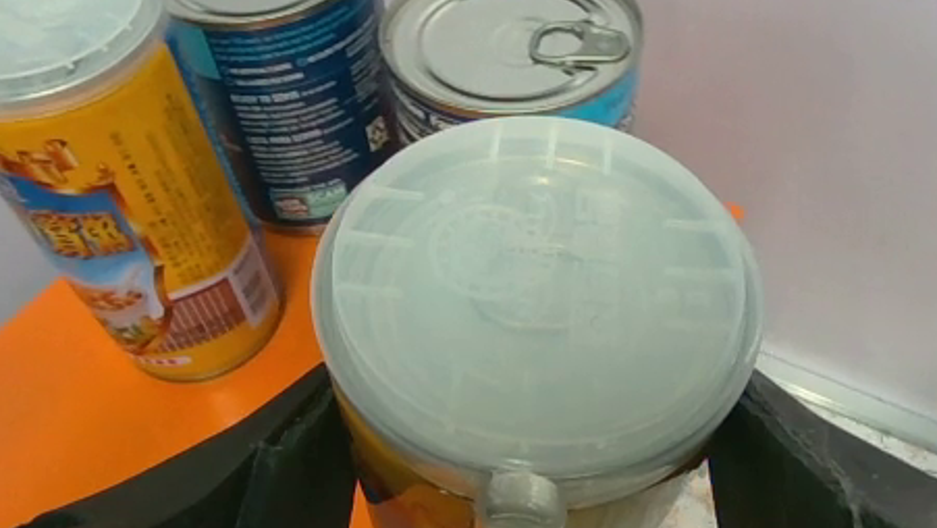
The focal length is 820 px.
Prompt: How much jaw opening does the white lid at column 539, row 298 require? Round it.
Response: Roughly 6 cm

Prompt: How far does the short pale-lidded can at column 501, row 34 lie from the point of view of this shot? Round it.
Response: Roughly 26 cm

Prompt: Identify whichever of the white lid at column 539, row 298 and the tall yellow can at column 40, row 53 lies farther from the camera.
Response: The tall yellow can

